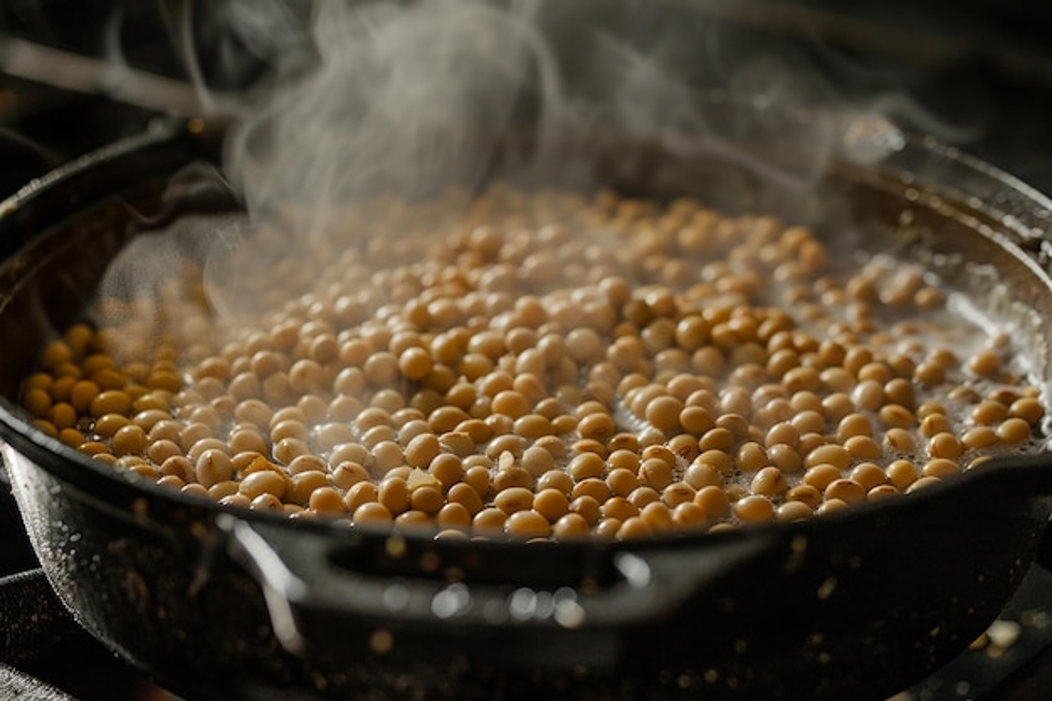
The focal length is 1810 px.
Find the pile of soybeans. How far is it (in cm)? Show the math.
Location: (543, 372)
Edges: (31, 380), (1022, 372)
Span in the image = sqrt((1022 - 31)^2 + (380 - 372)^2) = 991 px
Actual span: about 28.1 cm
Distance from the camera = focal length * actual span / span in the image = 1810 * 28.1 / 991 = 51.3 cm
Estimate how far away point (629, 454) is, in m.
0.47
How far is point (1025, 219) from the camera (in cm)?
51.8
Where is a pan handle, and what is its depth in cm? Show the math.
Location: (476, 606)
Edges: (264, 585), (783, 545)
Span in the image = sqrt((783 - 264)^2 + (585 - 545)^2) = 521 px
Actual span: about 10.0 cm
Distance from the camera = focal length * actual span / span in the image = 1810 * 10.0 / 521 = 34.7 cm
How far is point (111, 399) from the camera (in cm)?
49.9
